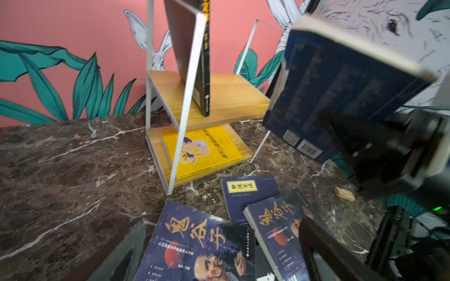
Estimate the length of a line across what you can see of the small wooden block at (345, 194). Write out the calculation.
Real span ≈ 7.5 cm
Edge pixels: (334, 190), (355, 198)
Apparent span = √((355 - 334)² + (198 - 190)²) = 22 px
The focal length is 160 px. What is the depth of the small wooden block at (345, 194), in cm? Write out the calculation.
Distance from the camera = focal length · real span / apparent span = 160 · 7.5 / 22 = 54.5 cm
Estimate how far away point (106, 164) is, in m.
0.40
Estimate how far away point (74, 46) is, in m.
0.39
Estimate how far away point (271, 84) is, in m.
0.94
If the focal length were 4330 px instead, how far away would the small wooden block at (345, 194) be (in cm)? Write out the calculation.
Distance from the camera = focal length · real span / apparent span = 4330 · 7.5 / 22 = 1476.1 cm
